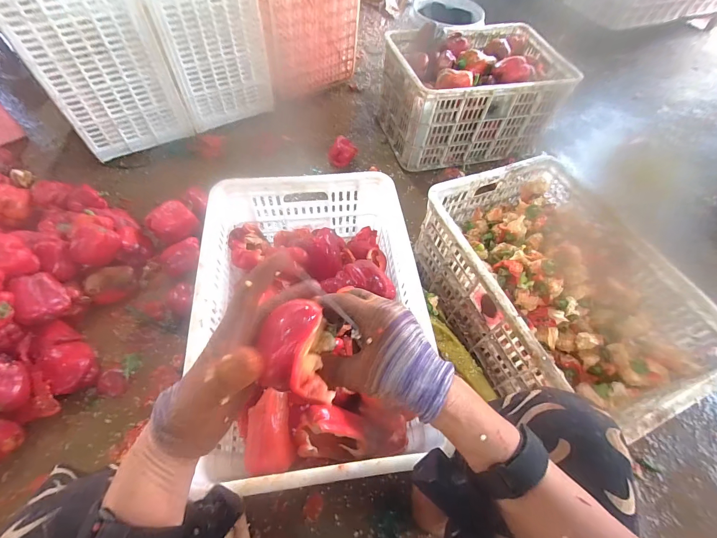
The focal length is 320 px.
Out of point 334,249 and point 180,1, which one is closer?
point 334,249

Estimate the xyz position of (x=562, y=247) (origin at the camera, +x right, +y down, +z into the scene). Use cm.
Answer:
(41.0, -4.3, 65.5)

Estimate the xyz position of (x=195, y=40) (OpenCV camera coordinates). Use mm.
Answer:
(-458, -642, 914)

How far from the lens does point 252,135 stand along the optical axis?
110.0 cm

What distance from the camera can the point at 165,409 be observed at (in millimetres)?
230

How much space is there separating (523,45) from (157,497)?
1.40m

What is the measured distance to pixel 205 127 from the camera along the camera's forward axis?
108.2 centimetres

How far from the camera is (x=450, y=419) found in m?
0.26

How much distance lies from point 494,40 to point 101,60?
1129 mm

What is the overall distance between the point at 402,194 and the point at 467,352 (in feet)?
1.77

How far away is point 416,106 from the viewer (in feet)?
2.98

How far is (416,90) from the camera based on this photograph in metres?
0.89

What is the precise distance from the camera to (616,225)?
2.308 ft

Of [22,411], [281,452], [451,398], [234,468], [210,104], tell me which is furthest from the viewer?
[210,104]

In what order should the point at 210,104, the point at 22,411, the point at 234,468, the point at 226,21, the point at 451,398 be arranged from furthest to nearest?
the point at 210,104 > the point at 226,21 > the point at 22,411 > the point at 234,468 > the point at 451,398

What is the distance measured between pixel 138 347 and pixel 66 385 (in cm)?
13.1

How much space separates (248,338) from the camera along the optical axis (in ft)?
0.88

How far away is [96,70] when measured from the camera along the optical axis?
840 mm

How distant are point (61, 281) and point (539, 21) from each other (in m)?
2.34

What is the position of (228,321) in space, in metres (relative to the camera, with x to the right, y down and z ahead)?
(-0.105, 0.042, 0.261)

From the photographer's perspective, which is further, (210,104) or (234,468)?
(210,104)

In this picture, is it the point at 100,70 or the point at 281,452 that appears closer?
the point at 281,452

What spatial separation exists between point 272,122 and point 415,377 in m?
1.11
